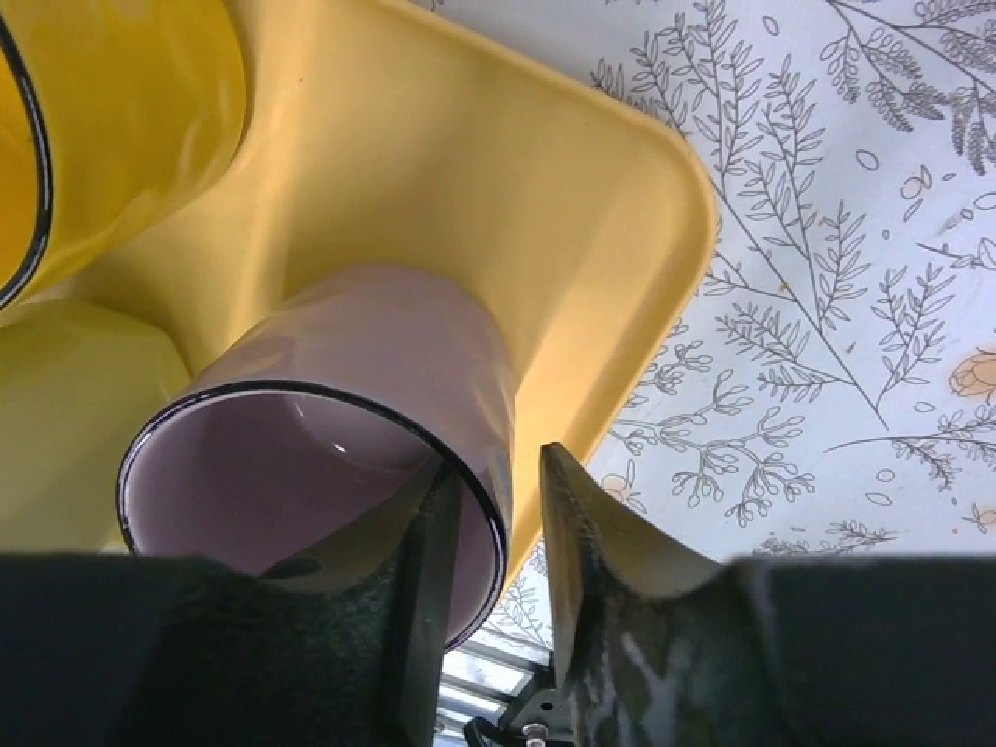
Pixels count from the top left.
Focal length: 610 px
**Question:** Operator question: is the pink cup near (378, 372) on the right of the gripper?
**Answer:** nope

